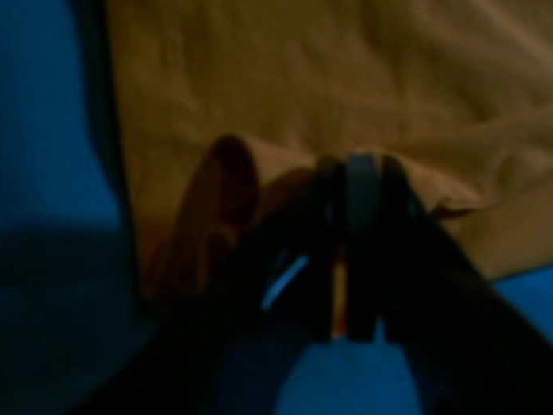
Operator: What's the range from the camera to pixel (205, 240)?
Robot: about 0.133 metres
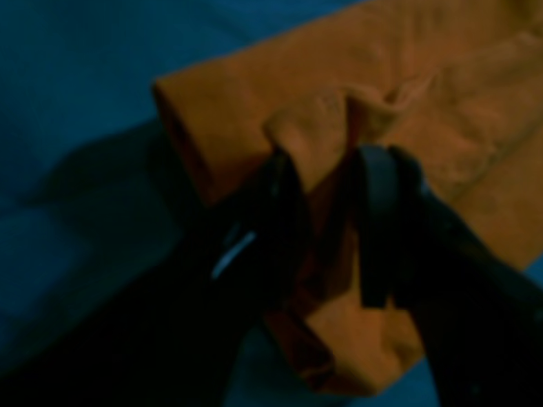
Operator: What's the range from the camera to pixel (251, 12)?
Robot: about 0.148 metres
